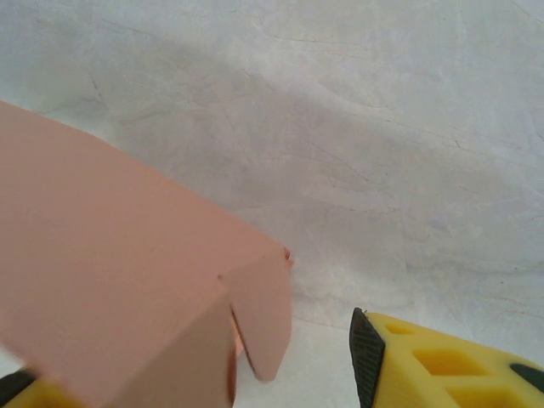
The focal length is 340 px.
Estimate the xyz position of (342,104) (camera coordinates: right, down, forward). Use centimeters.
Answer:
(5.4, -7.4, 24.3)

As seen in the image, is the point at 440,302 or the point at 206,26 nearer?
the point at 440,302

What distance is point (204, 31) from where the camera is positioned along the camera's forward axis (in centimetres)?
27.1

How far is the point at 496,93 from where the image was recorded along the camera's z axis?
0.236 metres

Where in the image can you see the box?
(103, 281)

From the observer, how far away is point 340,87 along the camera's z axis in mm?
247

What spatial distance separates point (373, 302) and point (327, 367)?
0.048 m

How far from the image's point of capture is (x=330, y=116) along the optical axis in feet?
0.791

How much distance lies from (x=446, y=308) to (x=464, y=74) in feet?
0.550

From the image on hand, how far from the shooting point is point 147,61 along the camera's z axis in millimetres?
267

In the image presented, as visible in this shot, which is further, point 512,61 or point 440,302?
point 512,61

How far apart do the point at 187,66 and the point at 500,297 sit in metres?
0.270

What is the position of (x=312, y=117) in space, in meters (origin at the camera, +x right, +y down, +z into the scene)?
(0.032, -0.063, 0.242)

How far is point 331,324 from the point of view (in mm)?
202

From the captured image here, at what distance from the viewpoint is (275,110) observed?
24.6cm

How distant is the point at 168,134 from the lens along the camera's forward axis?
24.7 centimetres

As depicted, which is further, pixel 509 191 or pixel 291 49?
pixel 291 49

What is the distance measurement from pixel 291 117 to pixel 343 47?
73 mm
